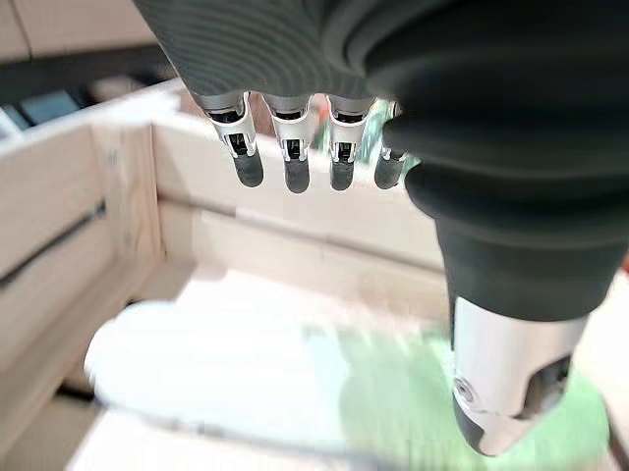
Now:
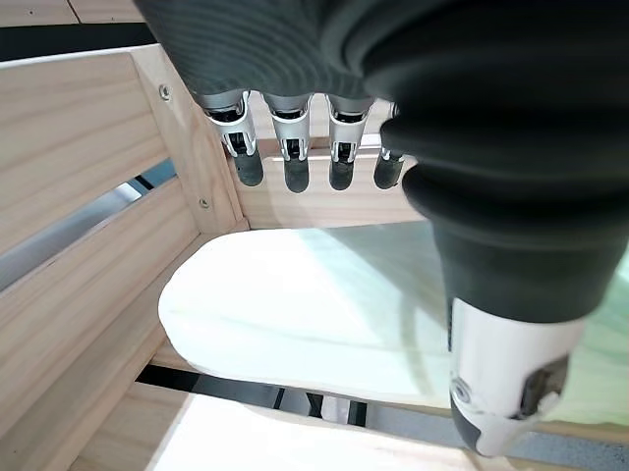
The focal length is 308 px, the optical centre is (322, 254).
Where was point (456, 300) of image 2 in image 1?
on the gripper
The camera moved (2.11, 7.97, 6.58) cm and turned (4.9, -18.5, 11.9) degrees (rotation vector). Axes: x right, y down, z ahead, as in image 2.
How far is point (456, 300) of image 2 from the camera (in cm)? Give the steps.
Same point in image 1: it moves with the camera, so can't triangulate
Depth ~ 7.2 cm
